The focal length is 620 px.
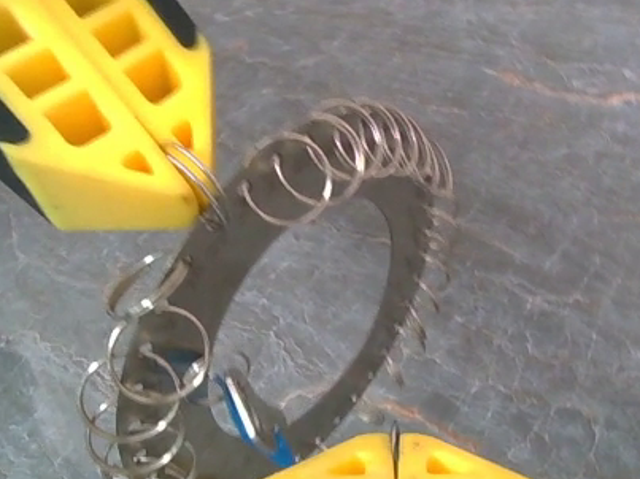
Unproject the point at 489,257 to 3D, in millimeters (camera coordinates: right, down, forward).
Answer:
(94, 10, 336)

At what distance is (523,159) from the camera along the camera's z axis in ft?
1.238

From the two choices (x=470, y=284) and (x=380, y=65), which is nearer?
(x=470, y=284)

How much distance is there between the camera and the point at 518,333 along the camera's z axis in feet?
0.990

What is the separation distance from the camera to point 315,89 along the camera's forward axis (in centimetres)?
47.8

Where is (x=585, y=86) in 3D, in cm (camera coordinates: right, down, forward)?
(18.3, -10.6, 40.8)

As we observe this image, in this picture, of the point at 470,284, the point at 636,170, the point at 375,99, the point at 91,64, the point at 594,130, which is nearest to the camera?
the point at 91,64

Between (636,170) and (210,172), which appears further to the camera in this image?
(636,170)

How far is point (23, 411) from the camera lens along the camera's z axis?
0.349 meters

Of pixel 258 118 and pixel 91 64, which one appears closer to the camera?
pixel 91 64

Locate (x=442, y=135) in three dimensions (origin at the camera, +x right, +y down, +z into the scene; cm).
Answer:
(8.2, -7.0, 41.0)

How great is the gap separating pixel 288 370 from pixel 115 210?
19.4 cm

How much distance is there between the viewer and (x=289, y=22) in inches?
21.71

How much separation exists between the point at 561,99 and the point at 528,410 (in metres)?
0.228

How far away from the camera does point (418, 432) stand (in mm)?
281

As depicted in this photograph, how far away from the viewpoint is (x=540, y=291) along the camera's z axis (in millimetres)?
314

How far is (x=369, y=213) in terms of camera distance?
15.00 inches

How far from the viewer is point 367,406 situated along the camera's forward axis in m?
0.297

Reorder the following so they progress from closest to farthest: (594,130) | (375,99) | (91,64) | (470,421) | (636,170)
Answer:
(91,64) < (470,421) < (636,170) < (594,130) < (375,99)

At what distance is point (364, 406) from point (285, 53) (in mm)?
329

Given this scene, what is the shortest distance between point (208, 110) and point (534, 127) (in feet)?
0.980

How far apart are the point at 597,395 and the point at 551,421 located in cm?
2.5

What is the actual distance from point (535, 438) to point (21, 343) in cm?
29.1
